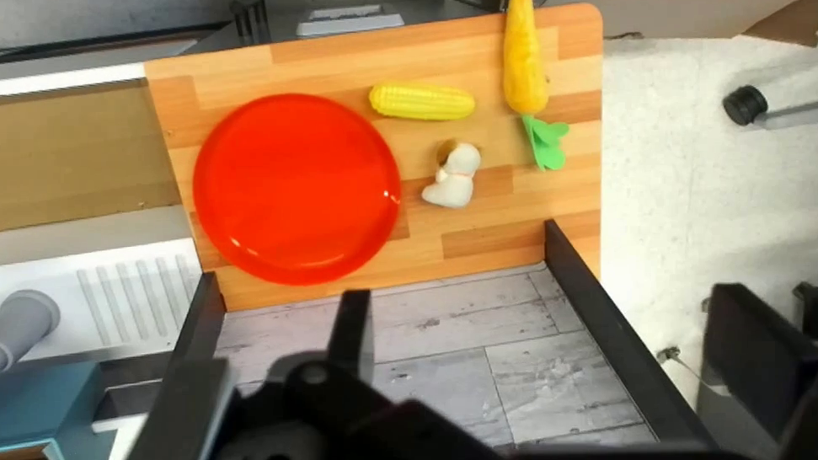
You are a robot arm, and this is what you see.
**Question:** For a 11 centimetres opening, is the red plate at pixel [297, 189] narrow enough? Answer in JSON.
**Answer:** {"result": false}

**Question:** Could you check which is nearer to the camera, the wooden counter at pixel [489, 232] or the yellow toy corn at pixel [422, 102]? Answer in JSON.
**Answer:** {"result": "yellow toy corn"}

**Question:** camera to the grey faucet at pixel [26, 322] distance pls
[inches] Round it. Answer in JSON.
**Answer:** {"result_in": 22}

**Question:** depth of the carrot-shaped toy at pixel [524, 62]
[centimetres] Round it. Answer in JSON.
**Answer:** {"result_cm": 52}

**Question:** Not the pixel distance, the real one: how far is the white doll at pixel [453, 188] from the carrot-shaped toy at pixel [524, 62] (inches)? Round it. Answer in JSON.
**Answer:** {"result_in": 5}

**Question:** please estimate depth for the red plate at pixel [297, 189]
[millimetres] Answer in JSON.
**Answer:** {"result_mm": 571}

